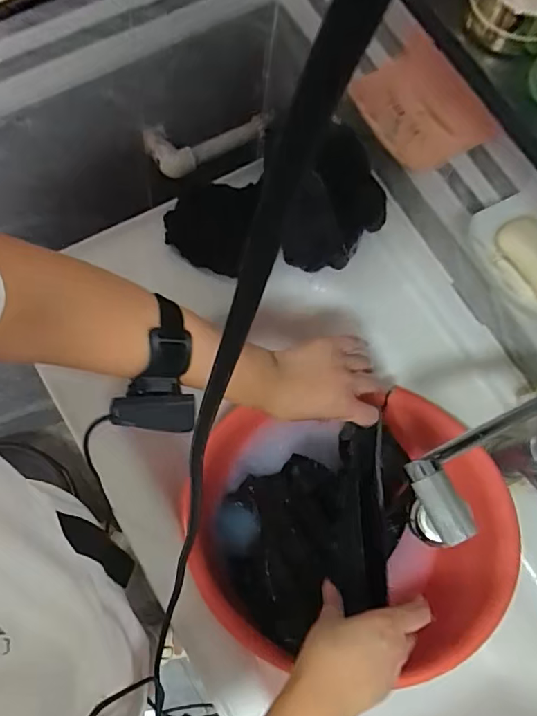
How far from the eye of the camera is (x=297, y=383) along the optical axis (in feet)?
1.557

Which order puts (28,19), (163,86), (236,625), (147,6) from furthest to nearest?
(163,86)
(147,6)
(28,19)
(236,625)

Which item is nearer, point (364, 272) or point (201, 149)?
point (364, 272)

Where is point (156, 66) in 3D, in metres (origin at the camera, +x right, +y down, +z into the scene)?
(-0.173, -0.388, 0.814)

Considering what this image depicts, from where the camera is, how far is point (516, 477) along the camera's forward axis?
0.625 metres

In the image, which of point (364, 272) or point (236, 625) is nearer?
point (236, 625)

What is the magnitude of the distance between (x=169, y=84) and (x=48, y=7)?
0.216 m

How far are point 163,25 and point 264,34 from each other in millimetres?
180

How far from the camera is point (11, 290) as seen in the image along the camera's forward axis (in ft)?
1.096

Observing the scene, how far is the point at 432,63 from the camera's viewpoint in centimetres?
61.6

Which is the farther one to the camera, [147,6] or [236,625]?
[147,6]

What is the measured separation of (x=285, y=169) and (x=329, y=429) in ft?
1.076

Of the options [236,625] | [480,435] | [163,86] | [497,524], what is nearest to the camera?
[480,435]

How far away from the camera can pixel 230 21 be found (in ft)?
2.774

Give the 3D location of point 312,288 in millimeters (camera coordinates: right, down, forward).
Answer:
(49, -76, 728)

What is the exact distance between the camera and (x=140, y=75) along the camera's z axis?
80.5cm

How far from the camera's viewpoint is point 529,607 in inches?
22.85

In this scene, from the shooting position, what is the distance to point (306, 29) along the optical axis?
913 millimetres

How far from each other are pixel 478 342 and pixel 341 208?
0.881 feet

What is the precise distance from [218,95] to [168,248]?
1.033 feet

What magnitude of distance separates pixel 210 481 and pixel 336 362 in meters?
0.221

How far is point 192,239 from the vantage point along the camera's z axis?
70.5 cm

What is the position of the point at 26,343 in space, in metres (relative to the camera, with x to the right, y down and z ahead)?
(-0.177, -0.005, 0.352)
